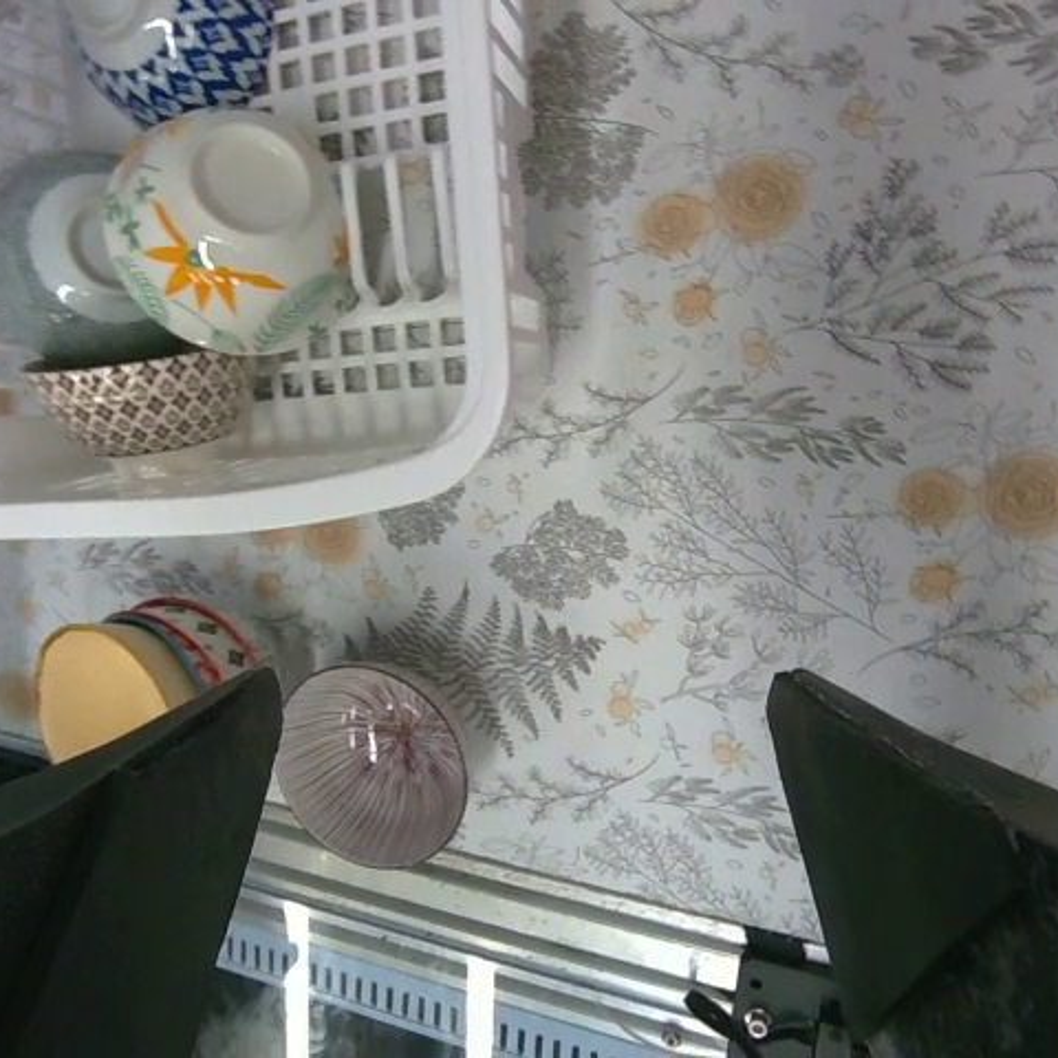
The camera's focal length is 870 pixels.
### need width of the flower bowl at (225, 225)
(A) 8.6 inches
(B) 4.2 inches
(B)

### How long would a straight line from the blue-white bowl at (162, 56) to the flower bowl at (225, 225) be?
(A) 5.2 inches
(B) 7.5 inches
(A)

